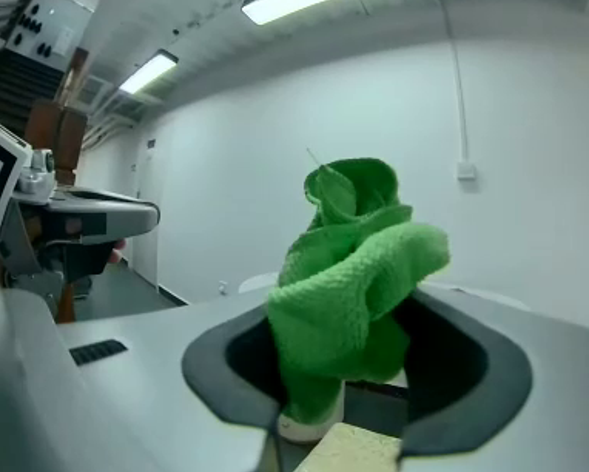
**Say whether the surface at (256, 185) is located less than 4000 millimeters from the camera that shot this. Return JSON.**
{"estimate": true}

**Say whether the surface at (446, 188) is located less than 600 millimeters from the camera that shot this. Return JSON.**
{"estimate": false}

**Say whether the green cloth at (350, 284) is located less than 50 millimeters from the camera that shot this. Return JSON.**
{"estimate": false}

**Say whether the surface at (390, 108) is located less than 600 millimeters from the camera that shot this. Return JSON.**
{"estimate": false}

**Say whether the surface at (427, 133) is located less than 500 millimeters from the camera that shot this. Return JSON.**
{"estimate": false}

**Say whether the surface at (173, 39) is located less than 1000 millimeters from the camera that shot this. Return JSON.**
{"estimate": false}

